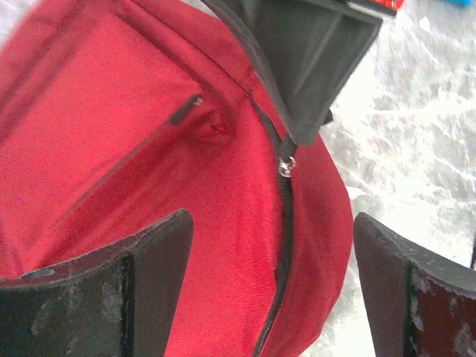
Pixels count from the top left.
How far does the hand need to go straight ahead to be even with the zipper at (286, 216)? Approx. 3cm.
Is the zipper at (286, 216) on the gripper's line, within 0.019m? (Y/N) N
